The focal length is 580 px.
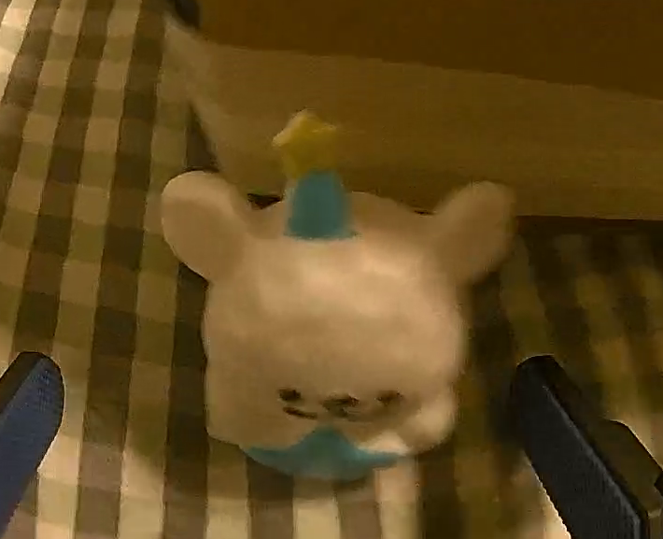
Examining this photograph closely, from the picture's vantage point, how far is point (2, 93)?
0.138 meters

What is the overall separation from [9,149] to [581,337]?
0.493 feet

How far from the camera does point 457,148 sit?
0.332 ft

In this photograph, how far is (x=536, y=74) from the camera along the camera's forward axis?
0.267 ft

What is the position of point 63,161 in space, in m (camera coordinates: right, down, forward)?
(-0.068, -0.026, 0.133)

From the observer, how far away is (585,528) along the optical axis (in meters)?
0.082

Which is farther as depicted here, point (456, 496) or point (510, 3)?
point (456, 496)

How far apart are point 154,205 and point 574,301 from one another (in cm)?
10.2

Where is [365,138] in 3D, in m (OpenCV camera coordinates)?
(0.006, -0.023, 0.100)

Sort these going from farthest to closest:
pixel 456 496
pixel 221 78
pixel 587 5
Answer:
pixel 456 496 → pixel 221 78 → pixel 587 5

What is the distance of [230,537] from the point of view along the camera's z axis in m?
0.105

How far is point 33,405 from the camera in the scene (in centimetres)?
9.2

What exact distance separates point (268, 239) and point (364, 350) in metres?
0.021

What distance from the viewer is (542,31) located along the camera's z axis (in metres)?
0.073

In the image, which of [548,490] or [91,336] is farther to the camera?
[91,336]

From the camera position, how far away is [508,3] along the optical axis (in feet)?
0.228

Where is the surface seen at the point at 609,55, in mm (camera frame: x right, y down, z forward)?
(43, -31, 76)

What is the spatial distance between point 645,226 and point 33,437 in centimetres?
14.6

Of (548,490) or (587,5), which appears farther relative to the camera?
(548,490)

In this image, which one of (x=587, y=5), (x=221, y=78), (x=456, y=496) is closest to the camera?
(x=587, y=5)

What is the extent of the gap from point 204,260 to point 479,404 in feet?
0.220

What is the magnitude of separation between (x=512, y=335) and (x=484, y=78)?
0.063 meters

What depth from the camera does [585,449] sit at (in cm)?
8.6
